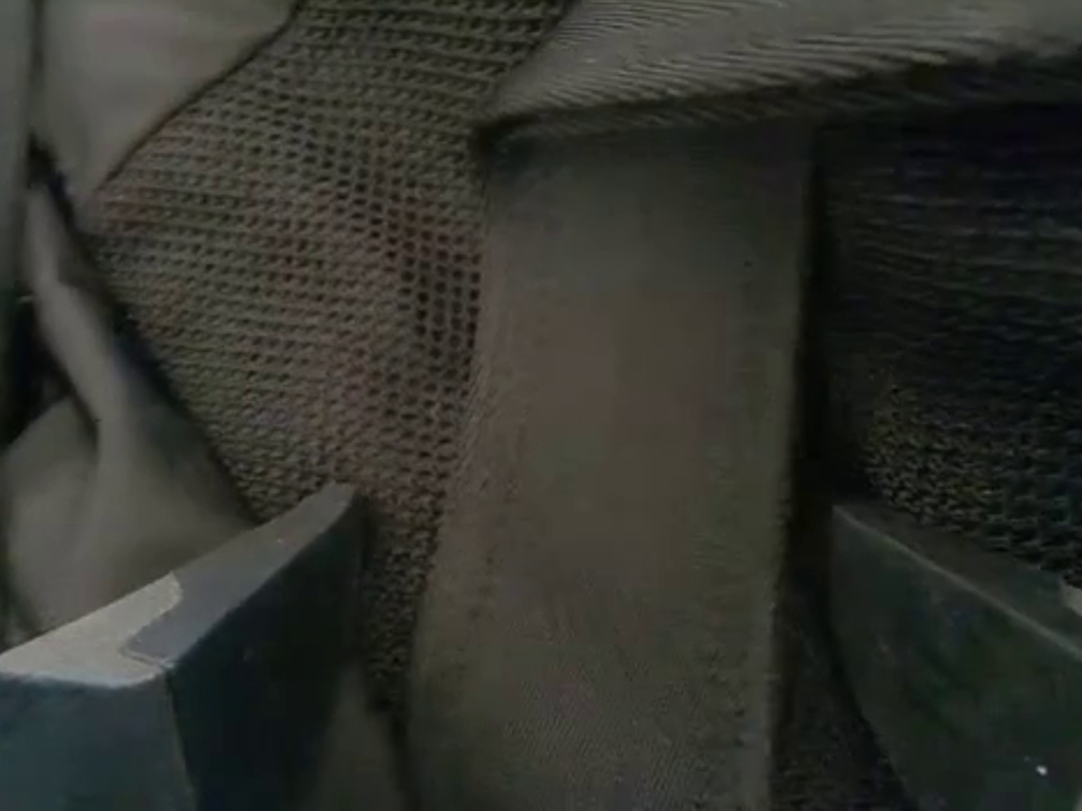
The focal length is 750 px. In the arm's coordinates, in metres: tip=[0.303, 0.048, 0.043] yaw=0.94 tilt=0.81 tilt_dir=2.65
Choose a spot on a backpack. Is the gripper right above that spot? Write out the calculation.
Backpack: pixel (619, 441)
Going straight down, the gripper lands at: (578, 531)
Offset right in the image: about 0.007 m
Offset up in the image: about 0.010 m
Image right, in the arm's axes = (cos(yaw), sin(yaw)) = (cos(0.94), sin(0.94)) = (0.590, 0.808)
Image up, in the arm's axes = (-sin(yaw), cos(yaw)) = (-0.808, 0.590)
Move = offset right * image right + offset up * image up = 0.007 * (0.590, 0.808) + 0.010 * (-0.808, 0.590) = (-0.004, 0.012) m
Goal = tip + move = (0.303, 0.048) + (-0.004, 0.012) = (0.299, 0.060) m
Length of the move = sqrt((-0.004)^2 + 0.012^2) = 0.013 m
Lined up (within 0.02 m)? 0.013 < 0.02, so yes
